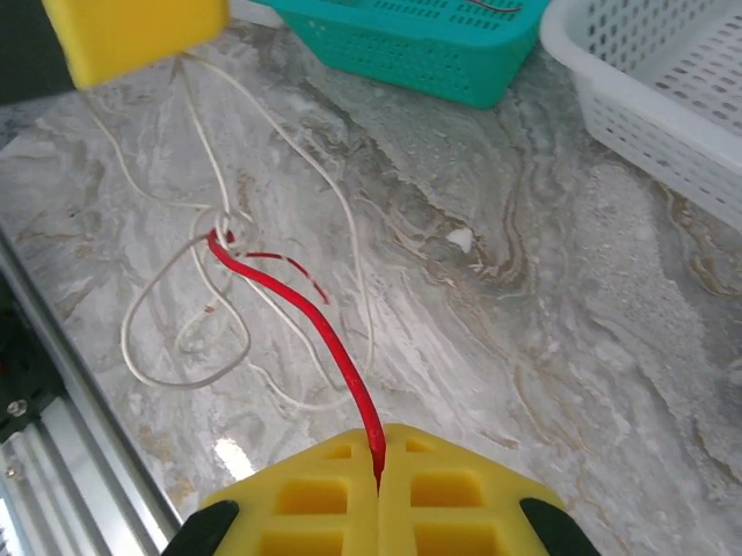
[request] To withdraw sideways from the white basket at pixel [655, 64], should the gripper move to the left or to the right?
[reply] Left.
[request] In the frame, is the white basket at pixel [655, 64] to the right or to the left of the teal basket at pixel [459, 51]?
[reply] Right.
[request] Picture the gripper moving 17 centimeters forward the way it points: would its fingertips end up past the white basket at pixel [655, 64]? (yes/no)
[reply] No.
